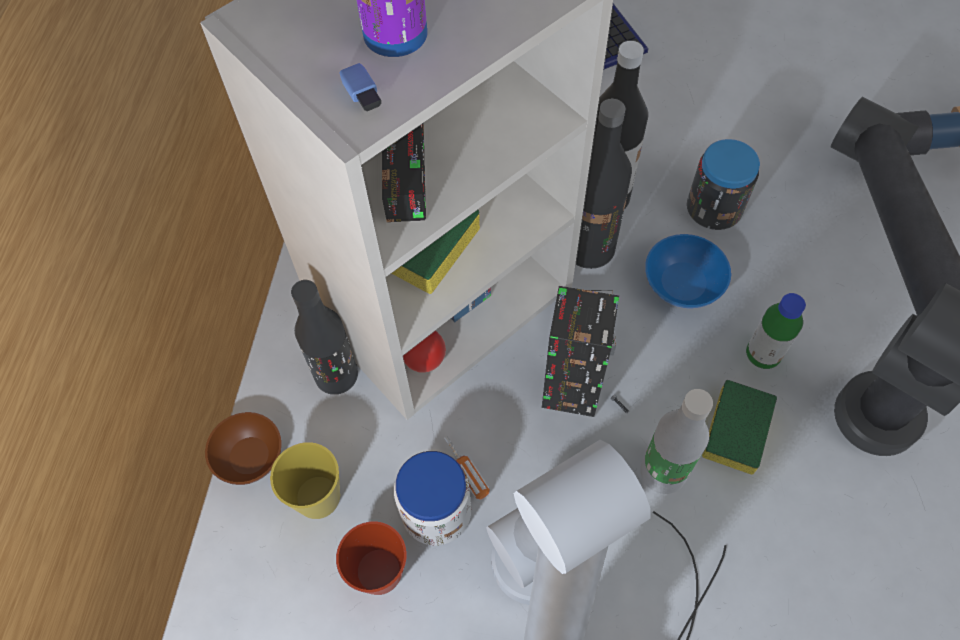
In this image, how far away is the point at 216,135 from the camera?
1.400 metres

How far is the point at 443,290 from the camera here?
1.069 m

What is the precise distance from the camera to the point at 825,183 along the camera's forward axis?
53.86 inches

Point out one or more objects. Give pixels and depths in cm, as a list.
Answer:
- box [578,350]: 103.2 cm
- screwdriver [472,472]: 113.9 cm

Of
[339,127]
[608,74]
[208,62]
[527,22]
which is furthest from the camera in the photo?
[608,74]

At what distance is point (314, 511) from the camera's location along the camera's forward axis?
1.082 metres

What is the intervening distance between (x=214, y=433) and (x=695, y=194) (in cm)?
74.7

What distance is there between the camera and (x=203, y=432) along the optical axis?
1502mm

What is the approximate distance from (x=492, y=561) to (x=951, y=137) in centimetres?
88.8

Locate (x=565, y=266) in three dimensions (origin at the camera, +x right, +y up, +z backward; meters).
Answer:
(0.118, 0.074, -1.229)

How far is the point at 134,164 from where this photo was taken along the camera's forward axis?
1.153 metres

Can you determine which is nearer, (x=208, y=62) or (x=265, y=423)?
(x=265, y=423)

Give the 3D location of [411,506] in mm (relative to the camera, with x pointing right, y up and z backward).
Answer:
(-79, -214, -1024)

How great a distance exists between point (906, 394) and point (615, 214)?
1.374 feet

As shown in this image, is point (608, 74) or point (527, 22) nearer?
point (527, 22)

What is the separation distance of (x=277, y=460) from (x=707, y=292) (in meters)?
0.636

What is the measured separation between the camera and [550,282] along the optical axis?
1.278m

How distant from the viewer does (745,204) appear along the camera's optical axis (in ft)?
4.233
